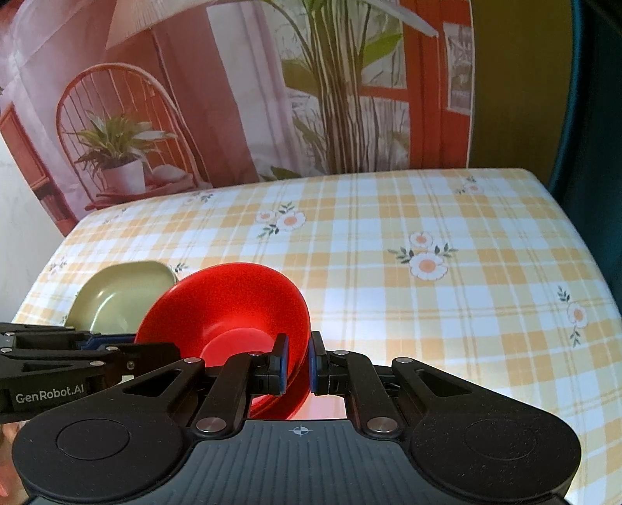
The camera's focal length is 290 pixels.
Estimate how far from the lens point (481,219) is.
about 12.0 in
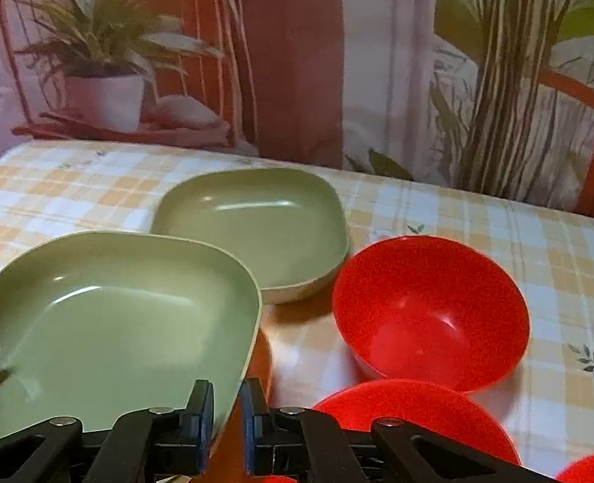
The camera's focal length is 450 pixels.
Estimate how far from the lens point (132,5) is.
about 18.8 in
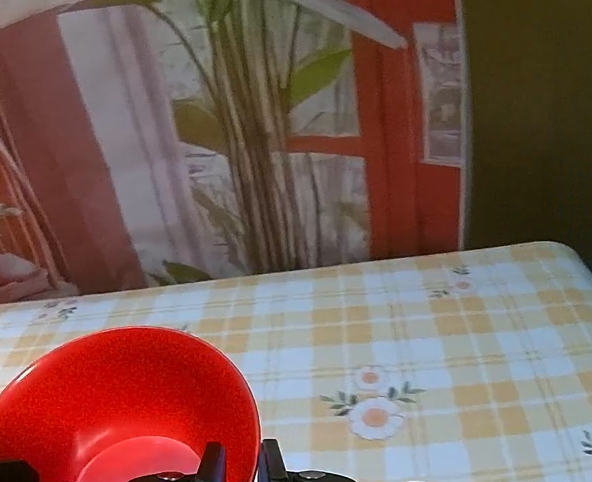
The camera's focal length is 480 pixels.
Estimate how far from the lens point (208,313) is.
about 18.2 in
